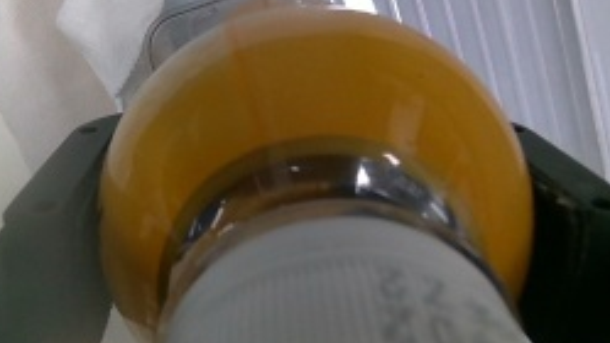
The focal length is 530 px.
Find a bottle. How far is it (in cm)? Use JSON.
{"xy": [317, 221], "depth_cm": 6.1}
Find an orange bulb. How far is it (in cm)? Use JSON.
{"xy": [302, 77], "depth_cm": 7.4}
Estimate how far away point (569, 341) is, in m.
0.077
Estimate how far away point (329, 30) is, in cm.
7.7
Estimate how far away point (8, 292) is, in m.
0.064
